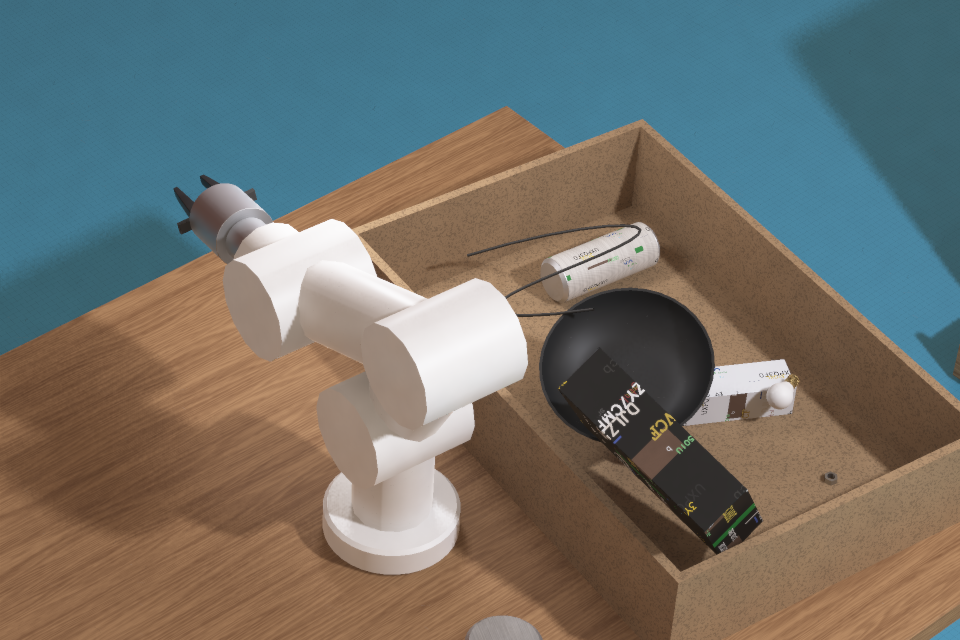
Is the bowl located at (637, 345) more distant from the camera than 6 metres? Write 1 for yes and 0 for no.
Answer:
0
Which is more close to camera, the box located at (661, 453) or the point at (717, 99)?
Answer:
It looks like the box located at (661, 453) is nearer.
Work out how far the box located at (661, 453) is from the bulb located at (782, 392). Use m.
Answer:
Close to 0.33 metres.
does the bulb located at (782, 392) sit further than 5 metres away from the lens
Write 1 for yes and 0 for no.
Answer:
0
